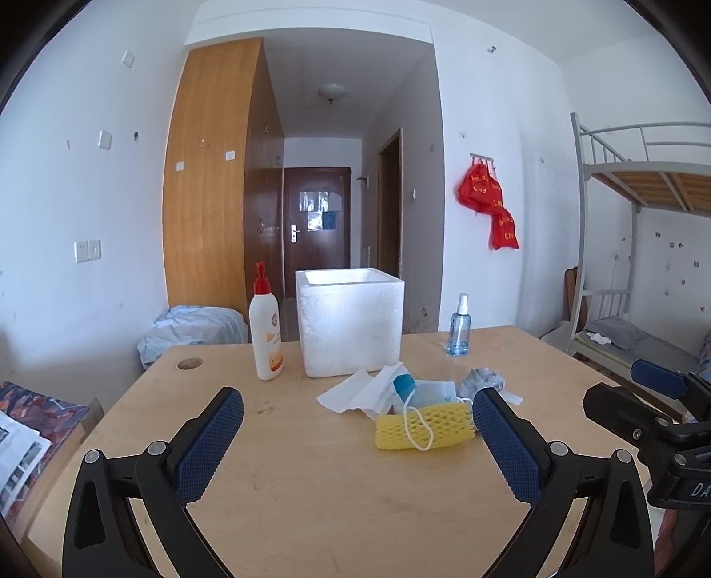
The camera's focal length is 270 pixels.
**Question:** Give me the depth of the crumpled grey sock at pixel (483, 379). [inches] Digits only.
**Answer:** 15.0

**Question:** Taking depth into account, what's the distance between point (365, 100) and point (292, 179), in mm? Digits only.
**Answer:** 1746

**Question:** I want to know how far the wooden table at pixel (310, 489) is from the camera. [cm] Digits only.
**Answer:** 23.0

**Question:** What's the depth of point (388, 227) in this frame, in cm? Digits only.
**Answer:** 301.0

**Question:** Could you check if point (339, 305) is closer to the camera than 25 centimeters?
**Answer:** no

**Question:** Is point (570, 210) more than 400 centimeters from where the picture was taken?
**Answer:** no

